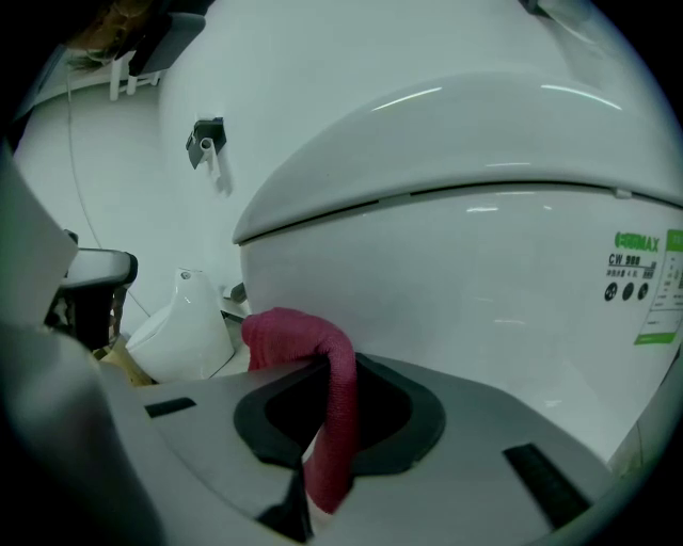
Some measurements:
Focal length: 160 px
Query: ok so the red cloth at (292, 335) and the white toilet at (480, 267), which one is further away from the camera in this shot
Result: the red cloth
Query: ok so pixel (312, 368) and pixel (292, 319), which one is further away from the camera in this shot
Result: pixel (292, 319)
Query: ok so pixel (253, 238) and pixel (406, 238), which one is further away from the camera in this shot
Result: pixel (253, 238)
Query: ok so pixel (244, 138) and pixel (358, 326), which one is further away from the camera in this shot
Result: pixel (244, 138)
